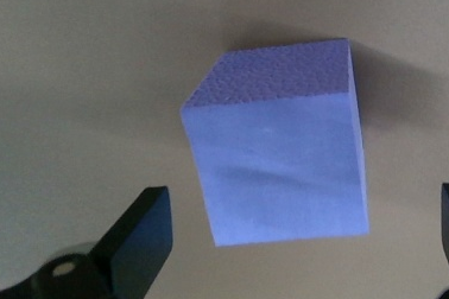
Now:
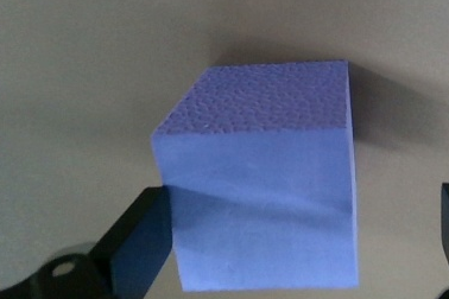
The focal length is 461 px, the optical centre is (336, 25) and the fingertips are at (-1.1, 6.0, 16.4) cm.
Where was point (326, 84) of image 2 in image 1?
[330, 59]
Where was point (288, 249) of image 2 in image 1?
[305, 204]
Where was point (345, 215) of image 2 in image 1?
[353, 172]
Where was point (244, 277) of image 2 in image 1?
[268, 230]
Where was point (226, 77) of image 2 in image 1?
[240, 59]
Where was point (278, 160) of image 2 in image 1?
[294, 125]
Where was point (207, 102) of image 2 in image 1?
[226, 80]
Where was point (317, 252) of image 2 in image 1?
[331, 204]
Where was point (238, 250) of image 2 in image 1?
[261, 207]
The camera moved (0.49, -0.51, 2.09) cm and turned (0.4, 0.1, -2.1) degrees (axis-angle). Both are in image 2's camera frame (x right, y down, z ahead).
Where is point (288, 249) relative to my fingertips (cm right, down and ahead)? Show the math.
Same point in image 1: (305, 204)
Lens distortion: small
Without the rotation = (305, 204) rotated by (-0.4, -0.1, 2.1) degrees = (297, 206)
Disparity in y = 206 - 249 = -43 px
Pixels from centre = 206 - 25 = 181 px
Depth = (focal length * move down - pixels from centre * move ahead) / disparity = (461 * (-0.51) - 181 * 2.09) / (-43) = (-235.11 - 378.29) / (-43) = -613.4 / (-43) = 14.3 cm
Right of the camera = (x - centre x) * depth / focal length = (288 - 336) * 14.3 / 461 = -1.5 cm
Down from the camera = (y - centre y) * depth / focal length = (249 - 25) * 14.3 / 461 = 6.9 cm
Offset = (right, down, depth) - fingertips = (-1.5, 6.9, 14.3) - (-1.1, 6.0, 16.4) = (-0.4, 0.9, -2.1) cm
Between the fingers? yes
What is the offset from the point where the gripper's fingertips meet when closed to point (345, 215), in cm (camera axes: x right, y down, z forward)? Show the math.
Same point in image 1: (353, 172)
Lens distortion: small
Without the rotation = (353, 172) rotated by (-0.4, -0.1, 2.1) degrees = (347, 176)
Disparity in y = 176 - 215 = -39 px
Pixels from centre = 176 - 25 = 151 px
Depth = (focal length * move down - pixels from centre * move ahead) / disparity = (461 * (-0.51) - 151 * 2.09) / (-39) = (-235.11 - 315.59) / (-39) = -550.7 / (-39) = 14.1 cm
Right of the camera = (x - centre x) * depth / focal length = (345 - 336) * 14.1 / 461 = 0.3 cm
Down from the camera = (y - centre y) * depth / focal length = (215 - 25) * 14.1 / 461 = 5.8 cm
Offset = (right, down, depth) - fingertips = (0.3, 5.8, 14.1) - (-1.1, 6.0, 16.4) = (1.4, -0.2, -2.3) cm
Between the fingers? yes
